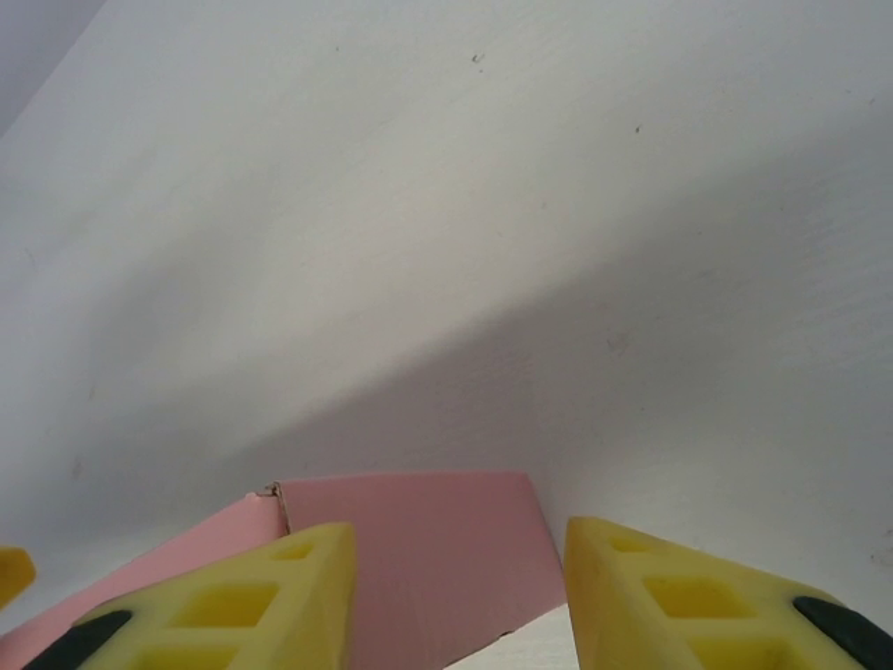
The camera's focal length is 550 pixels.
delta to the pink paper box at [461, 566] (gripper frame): 2 millimetres right / 35 millimetres down / 25 millimetres forward
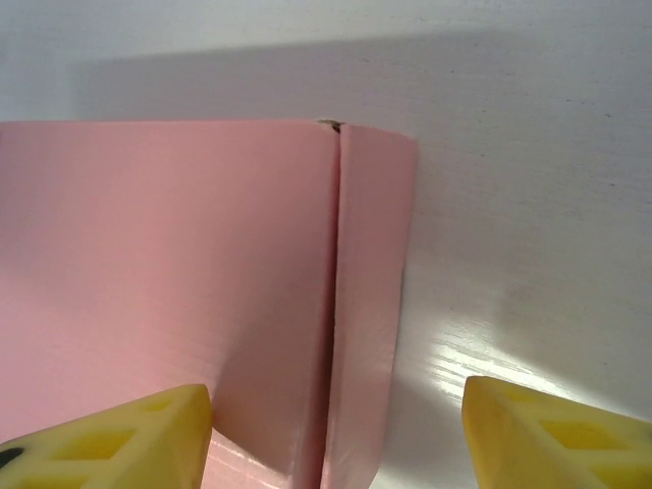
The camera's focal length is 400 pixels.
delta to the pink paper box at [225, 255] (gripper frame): 24 millimetres left / 32 millimetres up / 11 millimetres forward
